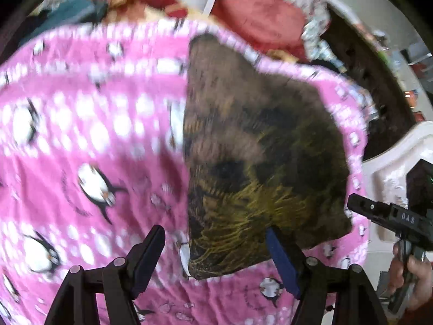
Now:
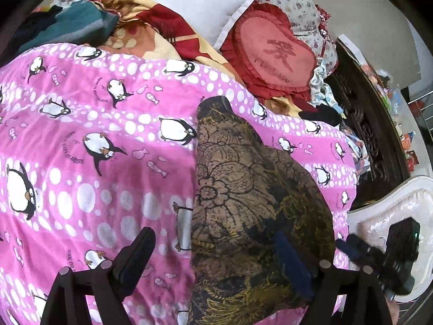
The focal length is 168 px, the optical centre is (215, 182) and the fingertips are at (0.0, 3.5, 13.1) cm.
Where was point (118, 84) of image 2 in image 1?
[115, 45]
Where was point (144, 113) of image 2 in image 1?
[141, 59]
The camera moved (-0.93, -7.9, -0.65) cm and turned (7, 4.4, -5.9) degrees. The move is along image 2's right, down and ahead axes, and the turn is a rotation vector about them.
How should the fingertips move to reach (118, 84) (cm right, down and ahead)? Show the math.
In image 1: (115, 45)
Lens distortion: too large to triangulate
Estimated depth ≈ 20.3 cm
Right of the camera ≈ -15.7 cm
Down from the camera ≈ -15.8 cm
From the fingertips = (right, down, depth) - fingertips = (-15.7, -15.8, 20.3) - (0.0, 3.5, 13.1) = (-15.7, -19.3, 7.2) cm
Between the fingers? no
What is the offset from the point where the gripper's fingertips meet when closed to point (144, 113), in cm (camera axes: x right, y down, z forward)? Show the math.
In image 1: (141, 59)
Lens distortion: too large to triangulate
Estimated depth ≈ 21.1 cm
Right of the camera ≈ -10.2 cm
Down from the camera ≈ -9.9 cm
From the fingertips = (right, down, depth) - fingertips = (-10.2, -9.9, 21.1) - (0.0, 3.5, 13.1) = (-10.2, -13.4, 8.0) cm
Between the fingers? no
